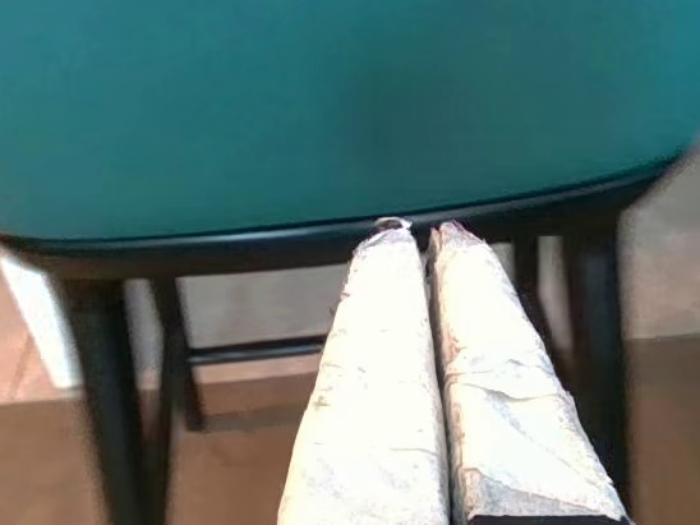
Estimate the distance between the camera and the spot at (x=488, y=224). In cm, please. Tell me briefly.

Approximately 34.7 centimetres.

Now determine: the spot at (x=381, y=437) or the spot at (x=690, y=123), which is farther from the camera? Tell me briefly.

The spot at (x=690, y=123) lies farther out.

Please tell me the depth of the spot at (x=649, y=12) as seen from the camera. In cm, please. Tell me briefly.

The depth is 28.4 centimetres.

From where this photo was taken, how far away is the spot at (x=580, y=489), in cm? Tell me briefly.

The camera is 8.6 centimetres from the spot at (x=580, y=489).

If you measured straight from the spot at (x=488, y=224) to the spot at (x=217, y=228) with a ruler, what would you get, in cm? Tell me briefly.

About 11.1 centimetres apart.

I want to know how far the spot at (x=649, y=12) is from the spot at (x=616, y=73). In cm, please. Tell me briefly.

Just about 2.4 centimetres.

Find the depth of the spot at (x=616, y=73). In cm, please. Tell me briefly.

Depth: 30.0 centimetres.

